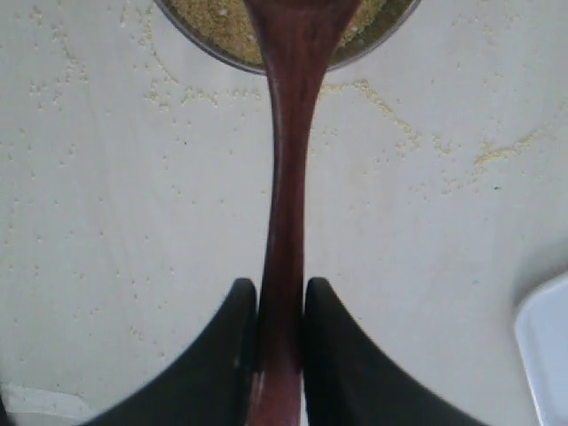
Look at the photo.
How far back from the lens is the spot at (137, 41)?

24.5 centimeters

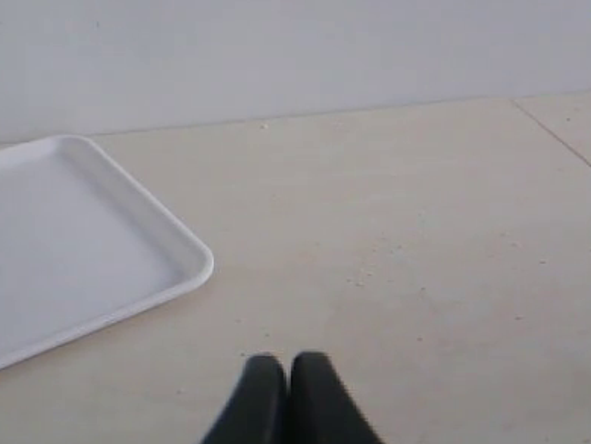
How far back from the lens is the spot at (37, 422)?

38.0 centimeters

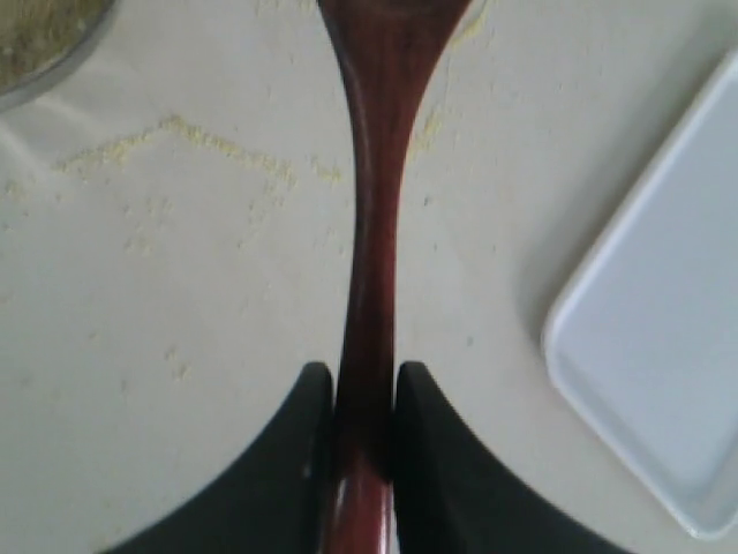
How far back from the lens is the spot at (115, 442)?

24.1 centimeters

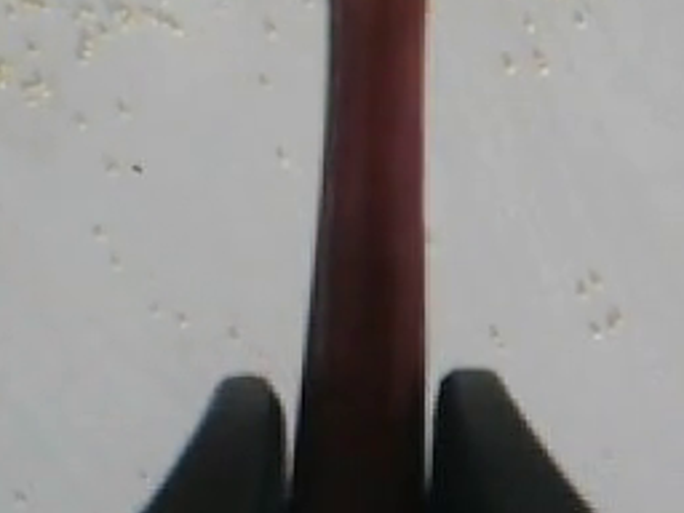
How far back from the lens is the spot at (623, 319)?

26.3 centimeters

